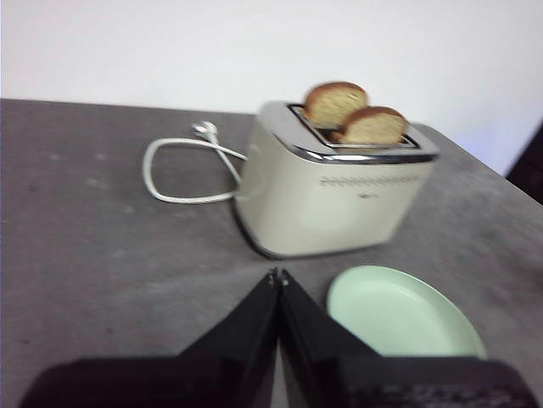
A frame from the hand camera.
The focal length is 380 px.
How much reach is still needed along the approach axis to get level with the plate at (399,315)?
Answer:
12.2 in
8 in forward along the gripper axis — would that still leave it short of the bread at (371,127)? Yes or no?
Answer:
Yes
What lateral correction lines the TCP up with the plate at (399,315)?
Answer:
6.3 in to the right
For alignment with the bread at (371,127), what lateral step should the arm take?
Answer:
4.5 in to the right
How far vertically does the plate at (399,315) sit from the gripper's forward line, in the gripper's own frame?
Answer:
9.6 in down
